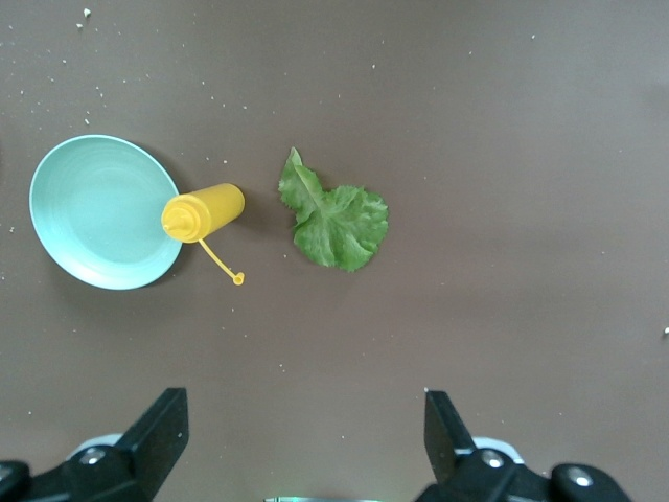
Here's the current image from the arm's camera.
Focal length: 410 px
Q: How far up or down in the gripper frame must the TCP shift to be aligned with the green lettuce leaf? Report lengths in millimetres. No need to be exact.
A: Move 60mm up.
Q: lateral/vertical alignment correction for the yellow squeeze bottle
Report lengths in millimetres. No need to be exact.
A: About 115mm left and 71mm up.
Q: The green lettuce leaf: how far in front of the fingers, along the direction the hand points? Report lengths in millimetres. No need to be exact.
A: Something like 364mm.
Q: Does the green lettuce leaf lie on the left-hand or right-hand side of the gripper?
A: Right.
